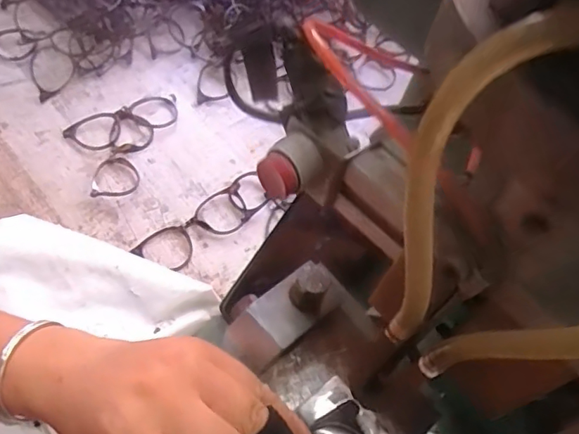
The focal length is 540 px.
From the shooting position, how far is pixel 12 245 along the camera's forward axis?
0.503m

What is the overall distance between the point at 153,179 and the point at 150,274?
13.8 centimetres

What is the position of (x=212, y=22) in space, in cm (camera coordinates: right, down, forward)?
(-10.9, -25.1, 74.7)

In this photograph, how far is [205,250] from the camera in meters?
0.570

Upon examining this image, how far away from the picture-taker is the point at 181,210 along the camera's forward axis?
1.923ft

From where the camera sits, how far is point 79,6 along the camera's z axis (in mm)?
708

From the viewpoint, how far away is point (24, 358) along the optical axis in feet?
0.893

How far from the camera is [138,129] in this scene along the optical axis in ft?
2.096

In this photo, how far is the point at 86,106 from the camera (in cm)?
65.1

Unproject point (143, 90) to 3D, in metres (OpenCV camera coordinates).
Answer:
(-0.184, -0.151, 0.670)

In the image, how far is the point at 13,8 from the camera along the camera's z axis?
28.01 inches

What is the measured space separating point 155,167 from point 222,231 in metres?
0.110

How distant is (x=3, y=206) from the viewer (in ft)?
1.798

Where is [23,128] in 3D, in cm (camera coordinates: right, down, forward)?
(-32.1, -10.4, 62.7)

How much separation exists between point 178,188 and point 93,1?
0.965 feet
